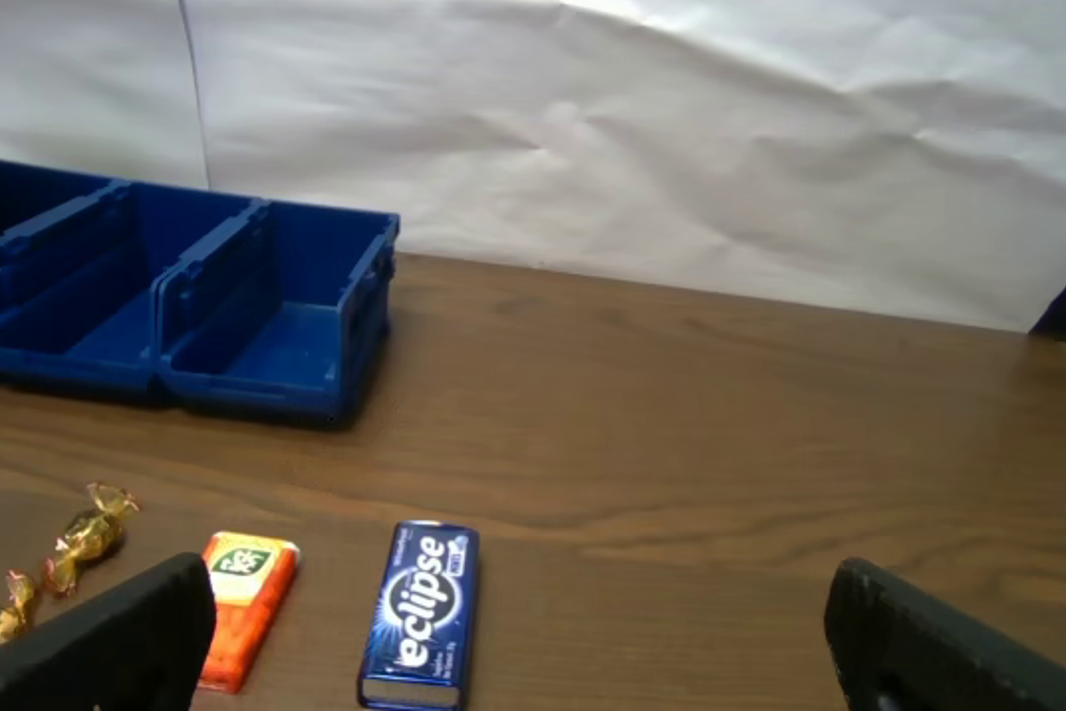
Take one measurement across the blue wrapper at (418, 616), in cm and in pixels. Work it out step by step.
Real size ≈ 3.8 cm
Opposite edges: (375, 612), (474, 622)
Apparent size = √((474 - 375)² + (622 - 612)²) = 100 px
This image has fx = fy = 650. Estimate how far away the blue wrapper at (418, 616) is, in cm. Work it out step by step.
Depth = focal length × real size / apparent size = 650 × 3.8 / 100 = 24.7 cm
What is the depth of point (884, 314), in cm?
64.0
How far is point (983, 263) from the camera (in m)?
0.608
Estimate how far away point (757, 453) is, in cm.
41.4
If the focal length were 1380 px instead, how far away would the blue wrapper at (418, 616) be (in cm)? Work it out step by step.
Depth = focal length × real size / apparent size = 1380 × 3.8 / 100 = 52.4 cm
